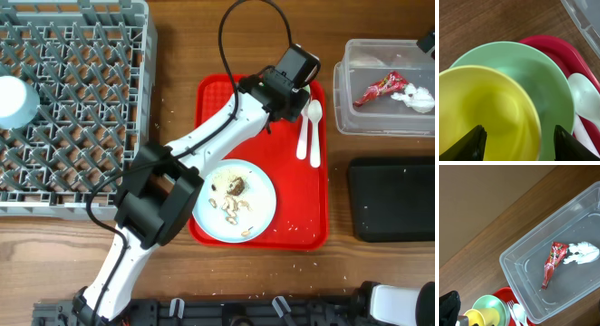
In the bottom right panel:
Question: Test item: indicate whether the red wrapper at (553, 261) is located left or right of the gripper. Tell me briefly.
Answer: Right, judging by the image.

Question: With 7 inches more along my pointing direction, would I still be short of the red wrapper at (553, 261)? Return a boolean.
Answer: true

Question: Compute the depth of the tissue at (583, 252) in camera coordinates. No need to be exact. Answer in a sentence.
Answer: The depth is 15 inches.

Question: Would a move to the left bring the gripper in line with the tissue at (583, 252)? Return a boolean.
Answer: false

